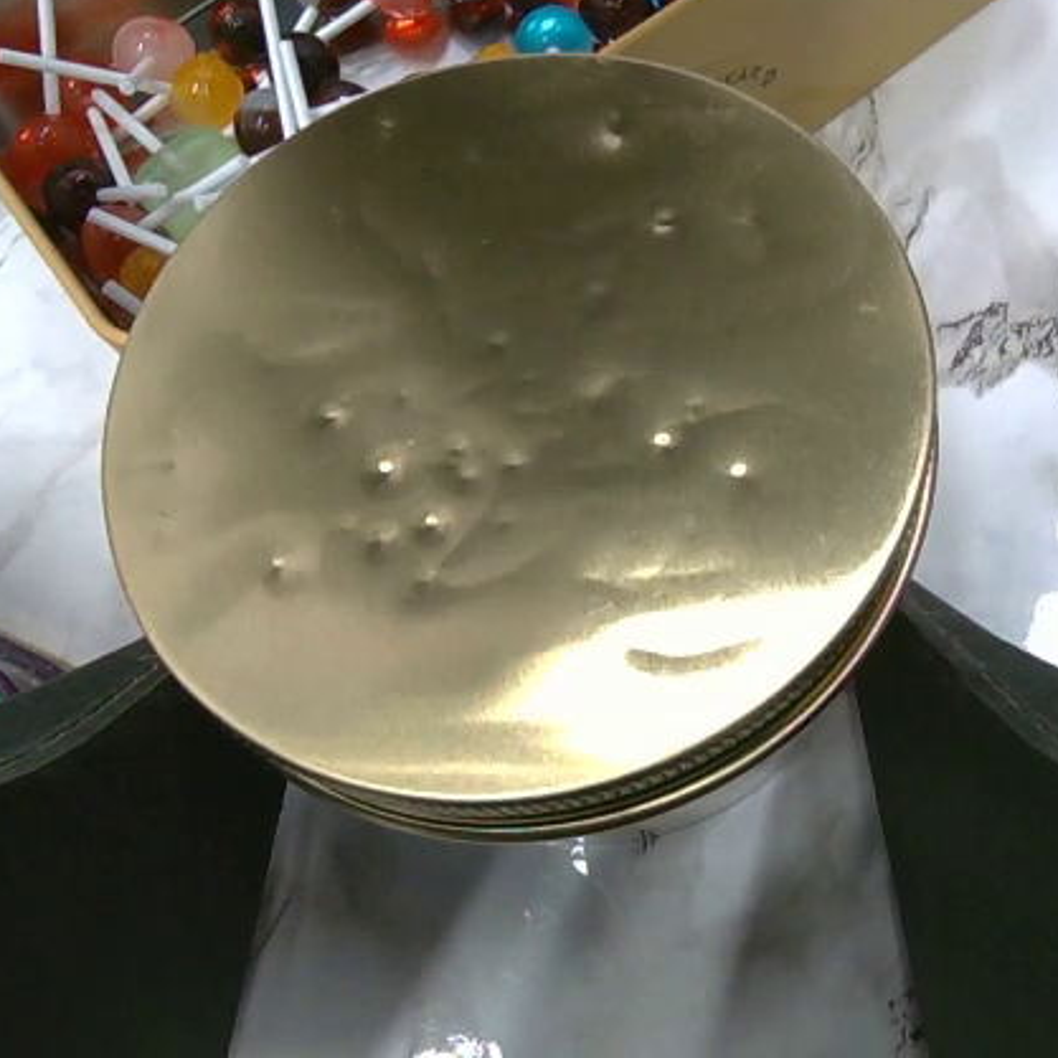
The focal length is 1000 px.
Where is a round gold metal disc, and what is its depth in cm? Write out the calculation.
Location: (523, 424)
Edge pixels: (105, 442), (934, 442)
Apparent size = 934 − 105 = 829 px
Actual size ≈ 7.9 cm
Depth = focal length × actual size / apparent size = 1000 × 7.9 / 829 = 9.5 cm
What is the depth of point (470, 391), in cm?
9.6
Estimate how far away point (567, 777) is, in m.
0.081
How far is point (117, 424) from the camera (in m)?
0.097
